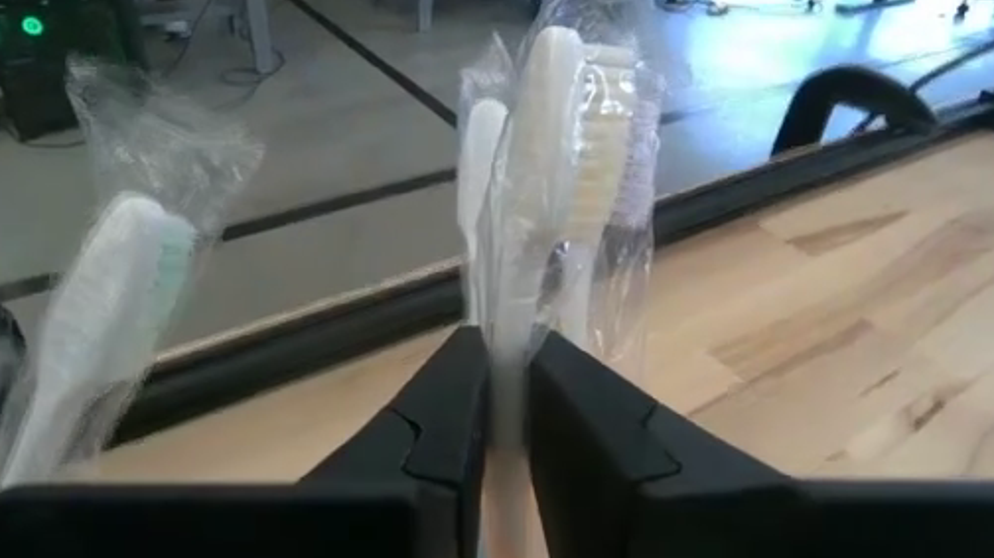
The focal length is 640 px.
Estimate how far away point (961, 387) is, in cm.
28.9
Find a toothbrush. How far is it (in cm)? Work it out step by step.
Pixel: (113, 304)
Edges: (42, 331), (139, 375)
Size in pixels = sqrt((139 - 42)^2 + (375 - 331)^2) = 107 px
Real size ≈ 1.4 cm
Depth = focal length * real size / size in pixels = 640 * 1.4 / 107 = 8.4 cm
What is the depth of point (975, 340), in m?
0.315
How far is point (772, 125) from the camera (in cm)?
248.4
